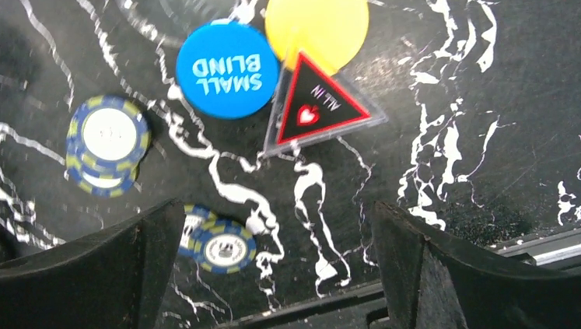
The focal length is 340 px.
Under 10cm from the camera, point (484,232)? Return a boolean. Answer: false
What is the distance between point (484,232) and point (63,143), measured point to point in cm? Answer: about 27.5cm
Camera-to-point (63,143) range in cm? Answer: about 19.5cm
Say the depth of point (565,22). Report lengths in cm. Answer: about 17.2cm
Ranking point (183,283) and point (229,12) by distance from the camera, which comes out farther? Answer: point (183,283)
